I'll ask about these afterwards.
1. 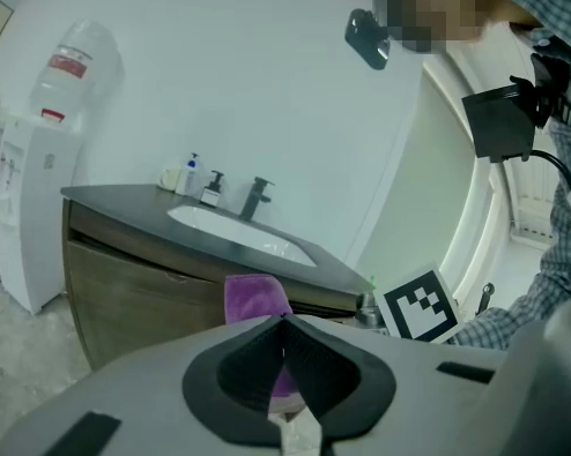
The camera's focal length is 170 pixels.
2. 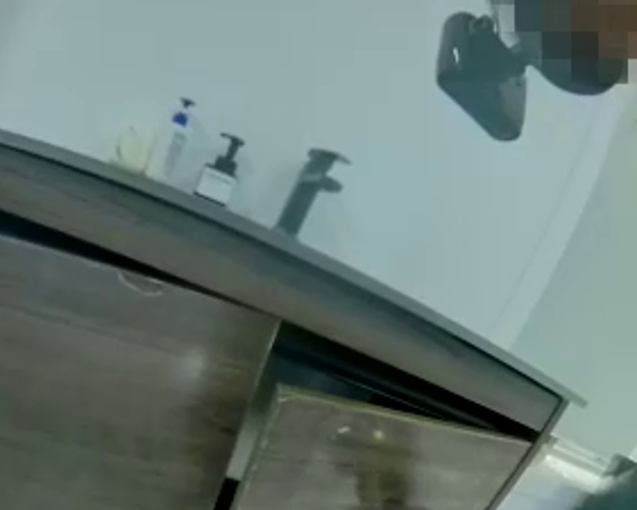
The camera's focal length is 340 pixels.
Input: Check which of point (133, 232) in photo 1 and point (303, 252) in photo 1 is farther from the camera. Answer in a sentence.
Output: I'd go with point (303, 252) in photo 1.
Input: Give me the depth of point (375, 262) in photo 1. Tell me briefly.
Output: 123.2 cm.
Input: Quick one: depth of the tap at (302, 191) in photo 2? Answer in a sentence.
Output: I'd estimate 69.1 cm.
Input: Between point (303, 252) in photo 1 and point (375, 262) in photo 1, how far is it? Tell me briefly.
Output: About 86.3 cm.
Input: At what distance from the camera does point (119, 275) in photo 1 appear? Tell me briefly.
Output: 25.0 cm, roughly.
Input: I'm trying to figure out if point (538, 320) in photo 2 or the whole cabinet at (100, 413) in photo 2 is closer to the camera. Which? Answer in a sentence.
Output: The whole cabinet at (100, 413) in photo 2 is in front.
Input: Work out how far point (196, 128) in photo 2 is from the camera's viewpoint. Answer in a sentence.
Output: The depth is 71.7 cm.
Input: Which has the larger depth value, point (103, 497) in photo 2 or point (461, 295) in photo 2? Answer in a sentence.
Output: Point (461, 295) in photo 2 is the more distant one.
